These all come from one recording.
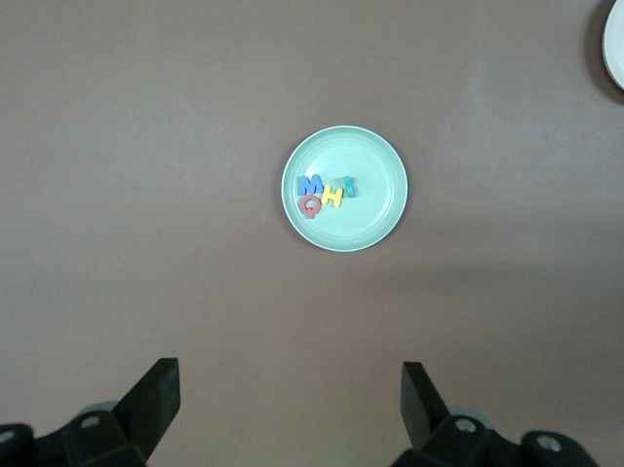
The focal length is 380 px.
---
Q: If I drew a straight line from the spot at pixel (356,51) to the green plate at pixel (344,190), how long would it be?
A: That's roughly 220 millimeters.
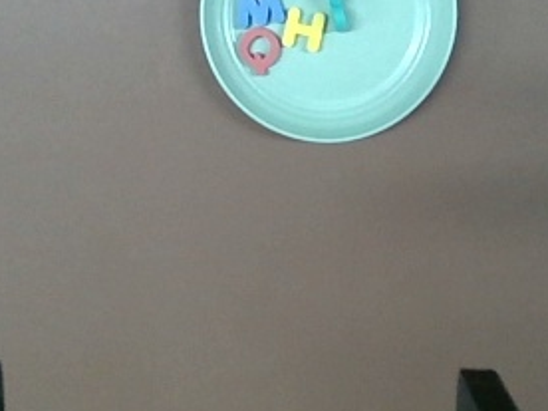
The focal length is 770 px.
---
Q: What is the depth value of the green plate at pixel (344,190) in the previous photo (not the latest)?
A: Estimated at 622 millimeters.
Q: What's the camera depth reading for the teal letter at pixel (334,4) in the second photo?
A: Looks like 593 millimeters.
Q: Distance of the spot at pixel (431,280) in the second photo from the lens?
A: 667 millimeters or so.
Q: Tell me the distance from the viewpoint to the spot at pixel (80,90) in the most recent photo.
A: I'd say 634 millimeters.
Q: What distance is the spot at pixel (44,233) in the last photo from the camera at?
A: It's roughly 666 millimeters from the lens.
